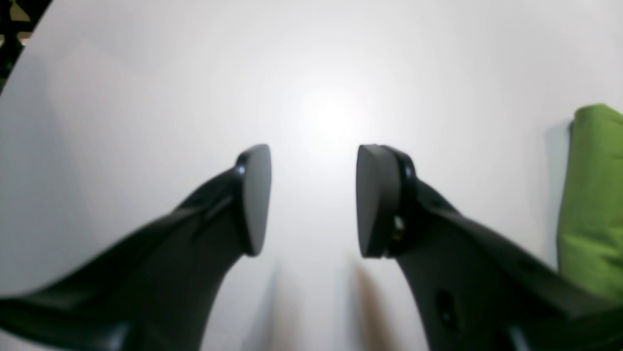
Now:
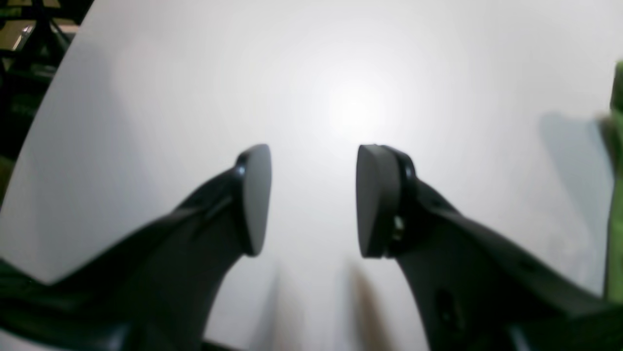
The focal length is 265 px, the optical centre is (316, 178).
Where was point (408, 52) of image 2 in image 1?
[364, 69]
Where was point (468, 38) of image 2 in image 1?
[421, 56]
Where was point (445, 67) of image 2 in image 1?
[399, 83]
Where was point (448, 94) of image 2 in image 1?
[402, 110]
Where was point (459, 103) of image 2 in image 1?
[412, 119]
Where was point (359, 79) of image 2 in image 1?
[315, 95]
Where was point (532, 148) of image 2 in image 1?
[482, 163]
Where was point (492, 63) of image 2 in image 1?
[444, 81]
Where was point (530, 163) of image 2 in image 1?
[481, 178]
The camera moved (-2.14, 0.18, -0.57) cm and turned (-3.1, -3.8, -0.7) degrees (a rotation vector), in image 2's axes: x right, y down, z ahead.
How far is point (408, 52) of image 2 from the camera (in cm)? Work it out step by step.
Same point in image 1: (364, 69)
Lens distortion: small
Without the rotation = (364, 69) rotated by (3.1, 3.8, 0.7) degrees = (385, 51)
Disparity in x = 385 - 408 = -23 px
Pixels from centre = 385 - 316 = 69 px
Depth = (focal length * move right - pixels from centre * move ahead) / disparity = (265 * (-2.14) - 69 * (-0.57)) / (-23) = (-567.1 - (-39.33)) / (-23) = -527.77 / (-23) = 22.9 cm
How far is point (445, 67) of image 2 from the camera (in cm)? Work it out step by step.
Same point in image 1: (399, 83)
Lens distortion: small
Without the rotation = (399, 83) rotated by (3.1, 3.8, 0.7) degrees = (422, 65)
Disparity in x = 422 - 445 = -23 px
Pixels from centre = 422 - 316 = 106 px
Depth = (focal length * move right - pixels from centre * move ahead) / disparity = (265 * (-2.14) - 106 * (-0.57)) / (-23) = (-567.1 - (-60.42)) / (-23) = -506.68 / (-23) = 22.0 cm
